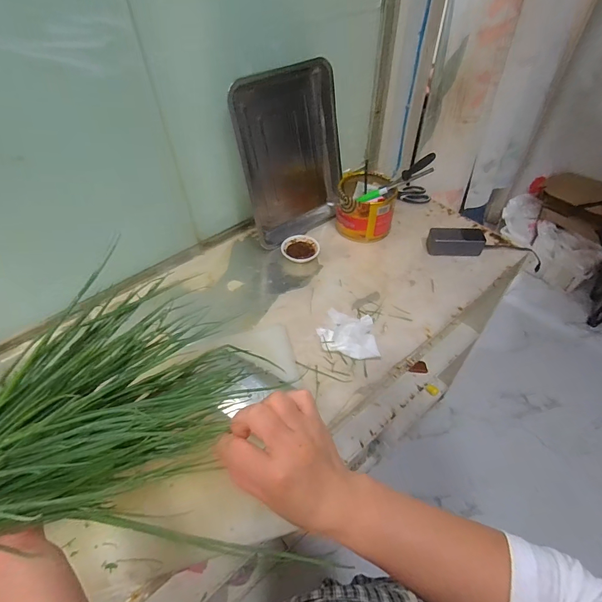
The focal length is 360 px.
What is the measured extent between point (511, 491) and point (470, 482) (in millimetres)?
135

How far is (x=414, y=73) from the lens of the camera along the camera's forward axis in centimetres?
96.2

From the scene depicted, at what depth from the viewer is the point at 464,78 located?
3.681ft

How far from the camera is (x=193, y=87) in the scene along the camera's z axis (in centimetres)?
67.3

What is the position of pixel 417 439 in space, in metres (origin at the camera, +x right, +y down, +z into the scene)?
(0.417, 0.497, 1.312)

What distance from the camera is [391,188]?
87.0 cm

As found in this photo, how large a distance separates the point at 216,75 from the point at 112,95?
0.199 m

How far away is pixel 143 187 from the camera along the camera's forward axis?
0.694 metres

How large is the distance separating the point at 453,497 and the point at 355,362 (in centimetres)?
85.5

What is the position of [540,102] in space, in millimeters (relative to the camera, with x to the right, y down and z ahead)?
(988, -820, 1504)

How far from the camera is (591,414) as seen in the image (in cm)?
133.5

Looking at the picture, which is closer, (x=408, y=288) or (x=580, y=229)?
(x=408, y=288)

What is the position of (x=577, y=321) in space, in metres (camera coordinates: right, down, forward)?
(1.293, 0.095, 1.707)

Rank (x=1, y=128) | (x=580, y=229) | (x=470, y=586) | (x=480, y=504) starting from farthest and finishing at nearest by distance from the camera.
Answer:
(x=580, y=229), (x=480, y=504), (x=1, y=128), (x=470, y=586)

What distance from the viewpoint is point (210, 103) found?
0.712 m

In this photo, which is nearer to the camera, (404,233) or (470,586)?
(470,586)

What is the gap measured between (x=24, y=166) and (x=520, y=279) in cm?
194.8

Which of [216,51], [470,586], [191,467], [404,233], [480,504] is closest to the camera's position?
[470,586]

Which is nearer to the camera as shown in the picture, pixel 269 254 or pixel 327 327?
pixel 327 327

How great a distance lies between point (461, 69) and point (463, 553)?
4.158 ft

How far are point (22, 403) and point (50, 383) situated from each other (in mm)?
25

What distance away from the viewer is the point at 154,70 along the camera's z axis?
0.615 meters

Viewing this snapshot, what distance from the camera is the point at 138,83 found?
610 millimetres
